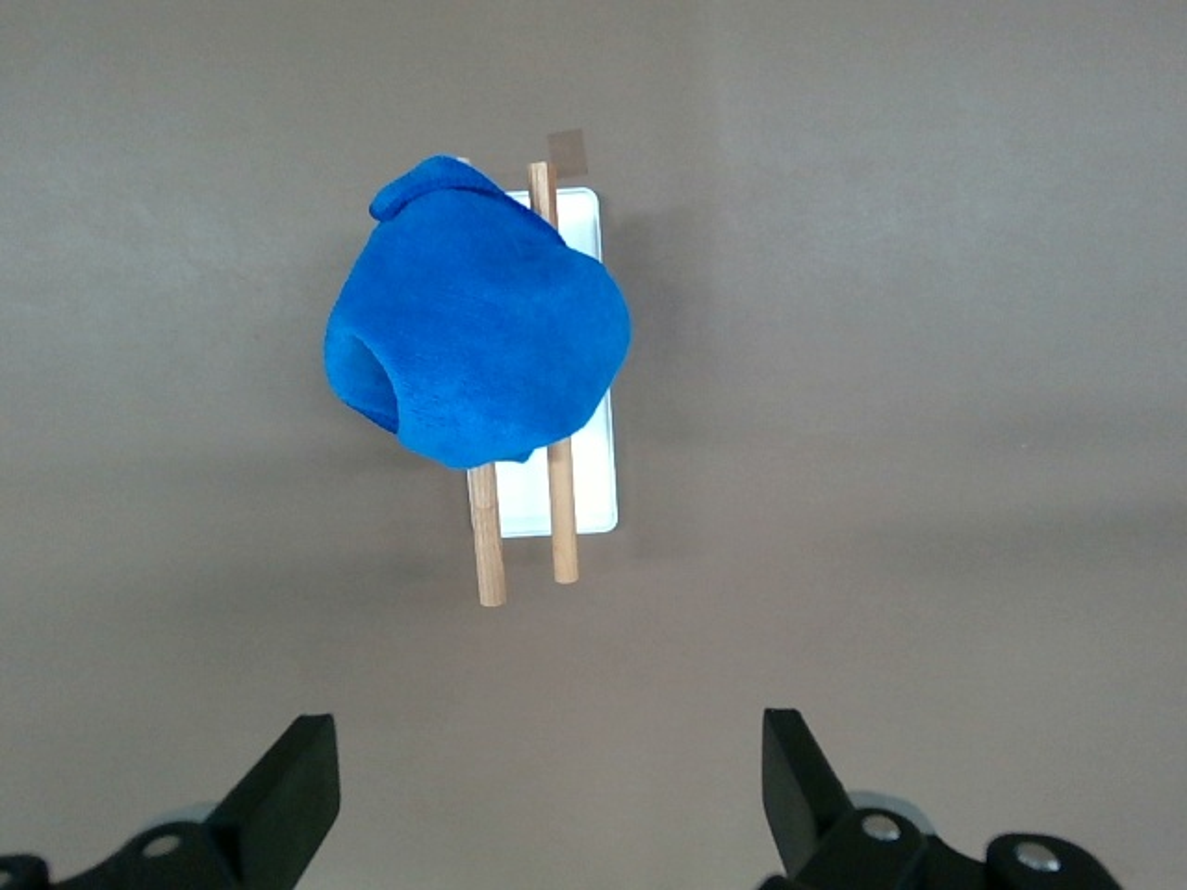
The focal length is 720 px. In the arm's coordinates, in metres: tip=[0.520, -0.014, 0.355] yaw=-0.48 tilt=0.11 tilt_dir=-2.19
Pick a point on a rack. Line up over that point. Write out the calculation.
Rack: at (488, 547)
Where the gripper would land: (592, 442)
Offset right in the picture ~ -0.055 m
Offset up in the picture ~ -0.035 m
Picture right, in the arm's axes = (cos(yaw), sin(yaw)) = (cos(-0.48), sin(-0.48)) = (0.887, -0.462)
Picture up, in the arm's axes = (-sin(yaw), cos(yaw)) = (0.462, 0.887)
Move = offset right * picture right + offset up * picture up = -0.055 * (0.887, -0.462) + (-0.035) * (0.462, 0.887) = (-0.065, -0.006) m
Goal = tip + move = (0.520, -0.014) + (-0.065, -0.006) = (0.455, -0.020) m
Length of the move = sqrt((-0.065)**2 + (-0.006)**2) = 0.065 m
Already lined up (within 0.02 m)? 0.065 >= 0.02, so no
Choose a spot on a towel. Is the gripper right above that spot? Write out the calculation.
Towel: at (473, 342)
Where the gripper would land: (592, 442)
Offset right in the picture ~ -0.048 m
Offset up in the picture ~ 0.080 m
Picture right, in the arm's axes = (cos(yaw), sin(yaw)) = (cos(-0.48), sin(-0.48)) = (0.887, -0.462)
Picture up, in the arm's axes = (-sin(yaw), cos(yaw)) = (0.462, 0.887)
Move = offset right * picture right + offset up * picture up = -0.048 * (0.887, -0.462) + 0.080 * (0.462, 0.887) = (-0.006, 0.093) m
Goal = tip + move = (0.520, -0.014) + (-0.006, 0.093) = (0.514, 0.079) m
Length of the move = sqrt((-0.006)**2 + 0.093**2) = 0.093 m
Lined up (within 0.02 m)? 0.093 >= 0.02, so no
